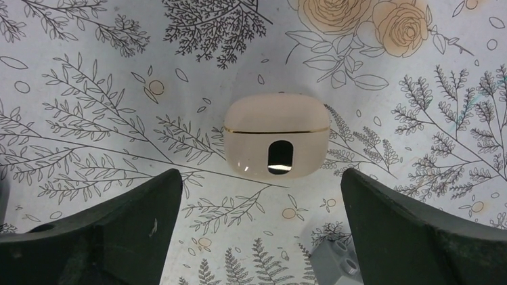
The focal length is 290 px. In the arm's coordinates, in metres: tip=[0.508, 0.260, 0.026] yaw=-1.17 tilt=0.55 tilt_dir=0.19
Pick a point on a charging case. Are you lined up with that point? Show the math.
Charging case: at (277, 123)
Where the gripper would land: (261, 173)
Gap right in the image ≈ 0.007 m
Gap up in the image ≈ 0.027 m
Image right, in the arm's axes = (cos(yaw), sin(yaw)) = (cos(-1.17), sin(-1.17)) = (0.390, -0.921)
Image up, in the arm's axes = (-sin(yaw), cos(yaw)) = (0.921, 0.390)
Move = gap right × image right + gap up × image up = 0.007 × (0.390, -0.921) + 0.027 × (0.921, 0.390) = (0.028, 0.004) m
Target = tip + move = (0.508, 0.260) + (0.028, 0.004) = (0.536, 0.264) m
Distance to move = √(0.028² + 0.004²) = 0.028 m
Lined up (within 0.02 m)? 0.028 ≥ 0.02, so no
